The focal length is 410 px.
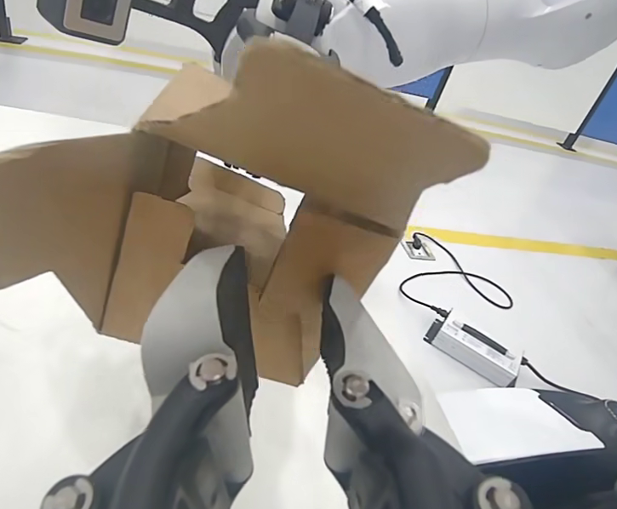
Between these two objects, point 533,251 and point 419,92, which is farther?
point 419,92

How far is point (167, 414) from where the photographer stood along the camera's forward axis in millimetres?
77

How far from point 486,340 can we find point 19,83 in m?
2.381

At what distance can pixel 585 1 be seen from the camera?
356mm

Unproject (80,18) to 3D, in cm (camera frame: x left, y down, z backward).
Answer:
(10.8, -11.2, -19.1)

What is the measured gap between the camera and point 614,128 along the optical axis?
356.3cm

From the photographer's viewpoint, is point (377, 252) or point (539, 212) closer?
point (377, 252)

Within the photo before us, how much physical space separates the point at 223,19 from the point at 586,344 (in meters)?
1.707

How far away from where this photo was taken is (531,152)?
3.204 meters

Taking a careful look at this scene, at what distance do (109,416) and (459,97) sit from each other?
142.86 inches

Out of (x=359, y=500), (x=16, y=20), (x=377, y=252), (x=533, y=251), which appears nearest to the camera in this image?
(x=359, y=500)

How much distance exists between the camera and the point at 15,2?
2.275 metres

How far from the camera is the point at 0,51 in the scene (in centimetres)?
224.1

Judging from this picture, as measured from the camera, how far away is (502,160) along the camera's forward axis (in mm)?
2885

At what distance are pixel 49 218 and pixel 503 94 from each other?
3.863 meters

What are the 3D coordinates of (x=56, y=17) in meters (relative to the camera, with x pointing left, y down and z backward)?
(0.118, -0.112, -0.189)

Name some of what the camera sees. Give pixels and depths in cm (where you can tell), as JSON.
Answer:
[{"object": "grey power brick", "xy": [471, 341], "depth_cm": 121.8}, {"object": "carton", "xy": [315, 171]}]

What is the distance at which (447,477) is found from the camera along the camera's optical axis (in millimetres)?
71
